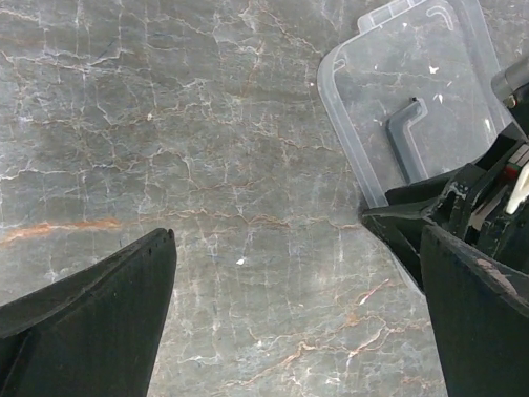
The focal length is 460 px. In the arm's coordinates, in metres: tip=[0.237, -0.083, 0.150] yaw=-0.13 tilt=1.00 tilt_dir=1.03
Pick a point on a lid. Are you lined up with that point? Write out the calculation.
Lid: at (420, 118)
Where the gripper would land if it went straight down: (171, 214)
Gap right in the picture ≈ 0.207 m
Gap up in the picture ≈ 0.072 m
Picture right, in the arm's axes = (cos(yaw), sin(yaw)) = (cos(-0.13), sin(-0.13)) = (0.992, -0.130)
Picture up, in the arm's axes = (-sin(yaw), cos(yaw)) = (0.130, 0.992)
Move = gap right * picture right + gap up * picture up = 0.207 * (0.992, -0.130) + 0.072 * (0.130, 0.992) = (0.215, 0.045) m
New position = tip + move = (0.237, -0.083) + (0.215, 0.045) = (0.452, -0.038) m
Distance to move = sqrt(0.215^2 + 0.045^2) = 0.220 m
Lined up (within 0.02 m)? 0.220 >= 0.02, so no
